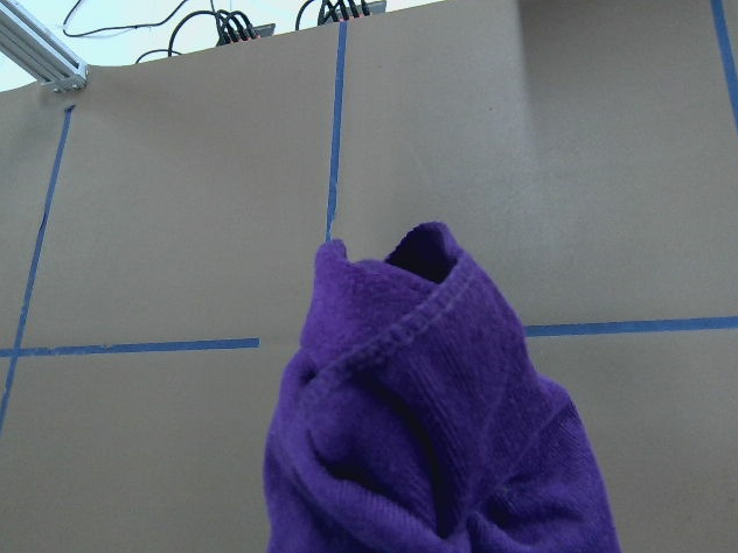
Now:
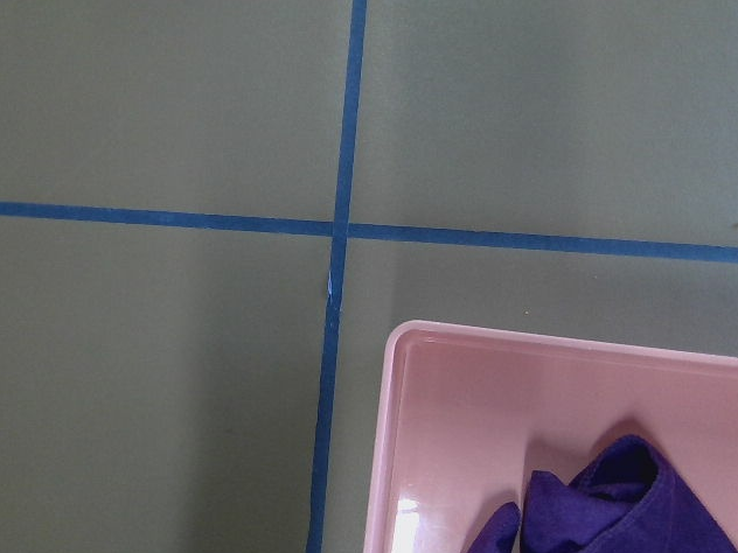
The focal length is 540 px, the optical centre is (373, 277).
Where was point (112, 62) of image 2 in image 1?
[554, 216]
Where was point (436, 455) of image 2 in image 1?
out of view
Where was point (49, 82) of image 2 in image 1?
[507, 237]
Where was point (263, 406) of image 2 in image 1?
out of view
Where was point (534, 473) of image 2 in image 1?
out of view
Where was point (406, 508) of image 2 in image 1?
out of view
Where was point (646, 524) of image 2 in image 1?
out of view
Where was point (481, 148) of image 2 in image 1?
out of view
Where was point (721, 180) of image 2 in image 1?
out of view
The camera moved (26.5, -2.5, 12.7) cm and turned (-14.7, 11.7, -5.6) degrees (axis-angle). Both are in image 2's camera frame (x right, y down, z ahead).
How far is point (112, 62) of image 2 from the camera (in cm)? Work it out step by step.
Match in image 1: (554, 216)
Lens distortion: small
Corrected for the turn = (554, 216) rotated by (14.7, -11.7, 5.6) degrees = (456, 88)
Shift in x = 456 - 112 = 344 px
Pixels from centre = 456 - 373 = 83 px
Depth = (focal length * move right - pixels from centre * move ahead) / shift = (540 * 26.5 - 83 * 12.7) / 344 = (14310 - 1054.1) / 344 = 13255.9 / 344 = 38.5 cm
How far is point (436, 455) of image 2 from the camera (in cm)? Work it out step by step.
Match in image 1: out of view, so can't triangulate
Estimated depth: about 34.8 cm
